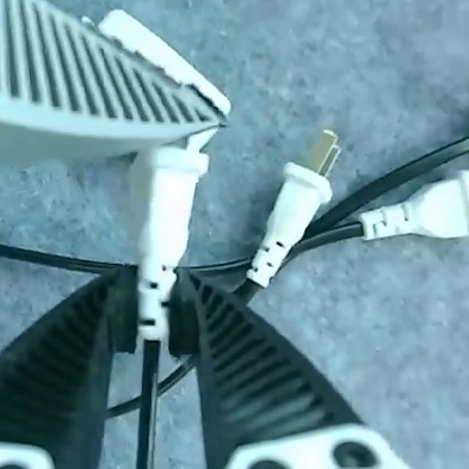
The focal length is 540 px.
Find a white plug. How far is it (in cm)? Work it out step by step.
Location: (446, 209)
Edges: (440, 181), (440, 238)
Size in pixels = 238 - 181 = 57 px
Physical size ≈ 1.8 cm
Distance from the camera = focal length * physical size / size in pixels = 540 * 1.8 / 57 = 17.1 cm
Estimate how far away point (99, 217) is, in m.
0.18
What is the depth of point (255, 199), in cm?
18.7
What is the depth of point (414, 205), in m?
0.18
